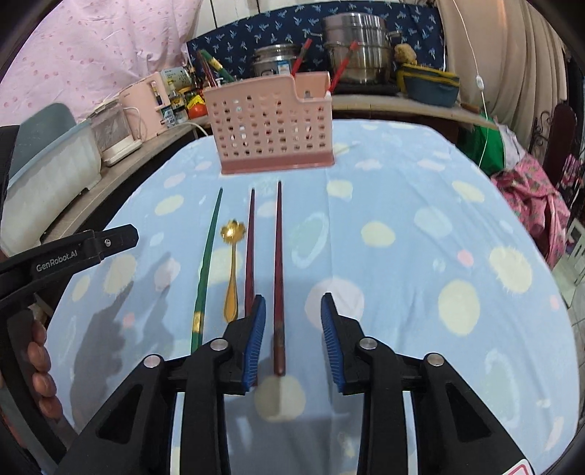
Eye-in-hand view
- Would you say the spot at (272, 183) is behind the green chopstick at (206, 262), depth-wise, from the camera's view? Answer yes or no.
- Yes
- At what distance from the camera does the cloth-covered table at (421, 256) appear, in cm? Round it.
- Roughly 18 centimeters
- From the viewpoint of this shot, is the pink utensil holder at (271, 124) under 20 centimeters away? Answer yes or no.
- No
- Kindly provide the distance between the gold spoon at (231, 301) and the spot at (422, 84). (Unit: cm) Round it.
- Roughly 86 centimeters
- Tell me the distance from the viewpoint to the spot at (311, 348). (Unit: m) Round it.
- Roughly 0.15 meters
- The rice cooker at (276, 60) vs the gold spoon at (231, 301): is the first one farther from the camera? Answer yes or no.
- Yes
